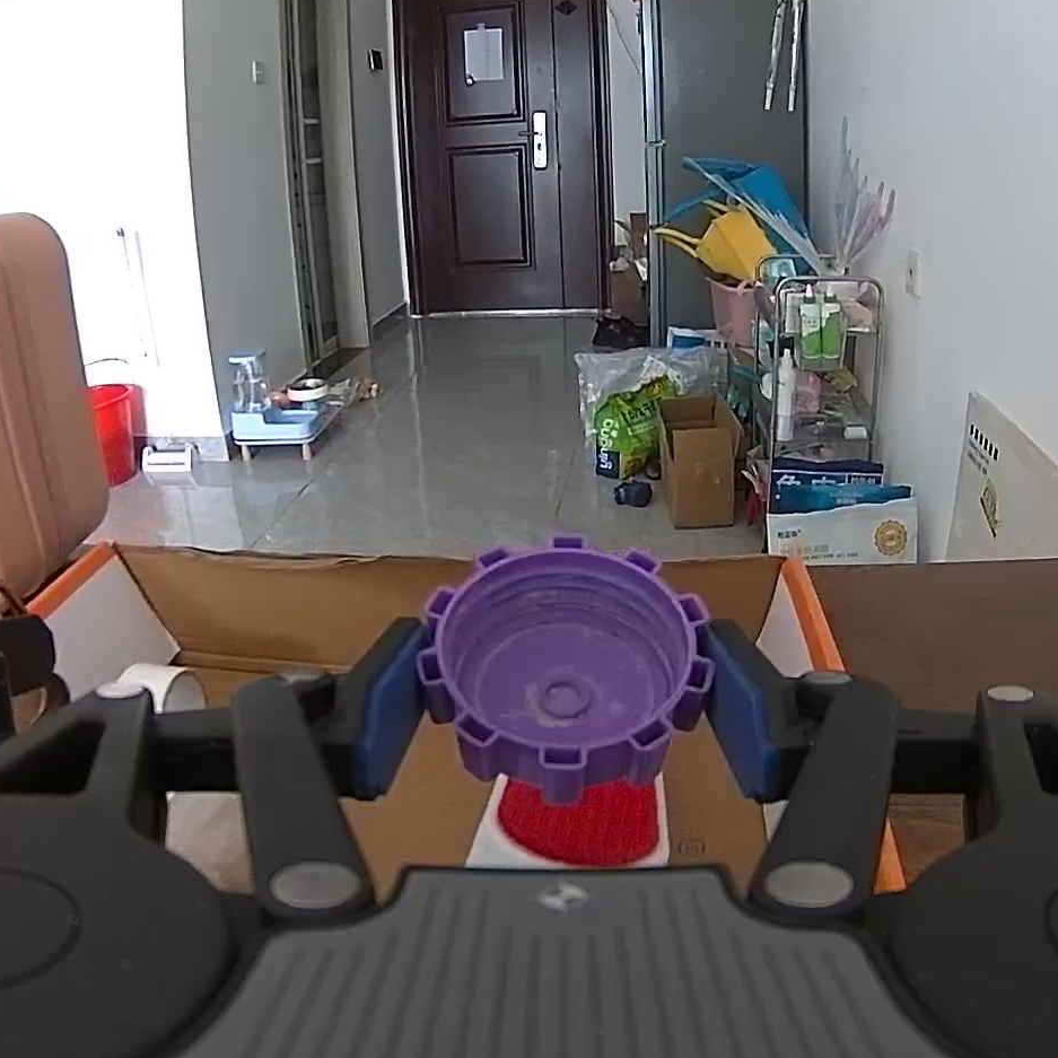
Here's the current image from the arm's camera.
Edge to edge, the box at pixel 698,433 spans 189 millimetres.
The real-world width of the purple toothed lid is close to 43 millimetres.
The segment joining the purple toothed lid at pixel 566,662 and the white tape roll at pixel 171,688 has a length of 255 millimetres.
